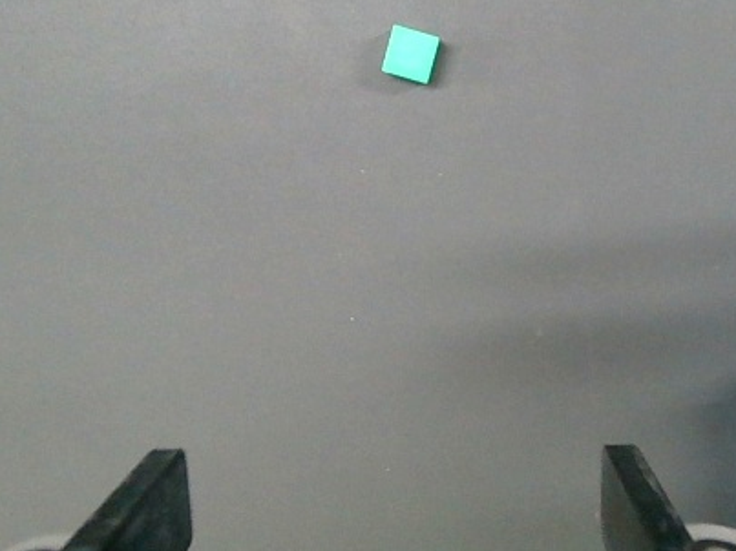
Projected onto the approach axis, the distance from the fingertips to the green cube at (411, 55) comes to 0.392m.
